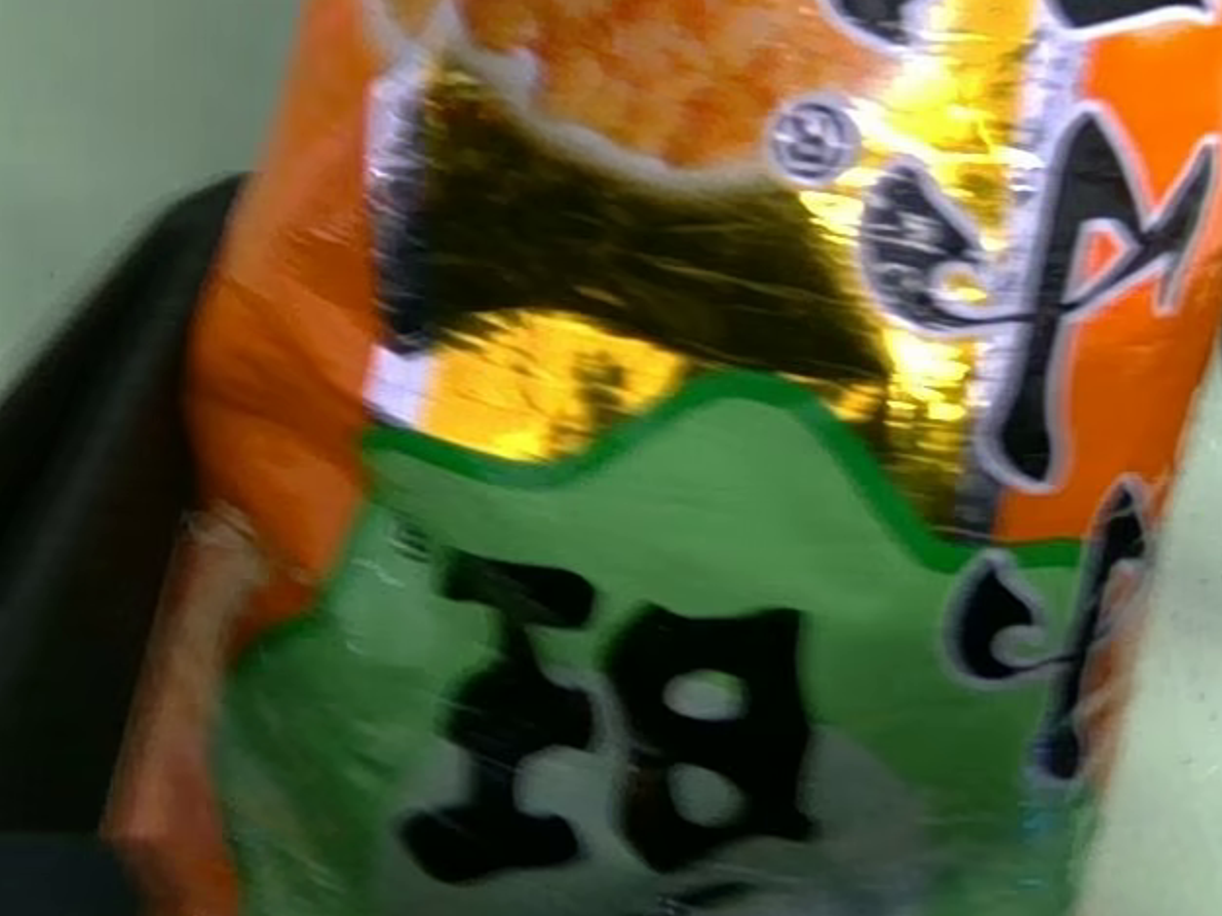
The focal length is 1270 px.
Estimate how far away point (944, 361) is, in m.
0.07
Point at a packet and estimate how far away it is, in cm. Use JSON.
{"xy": [712, 308], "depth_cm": 7.2}
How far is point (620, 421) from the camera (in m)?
0.07
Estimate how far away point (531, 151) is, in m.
0.07
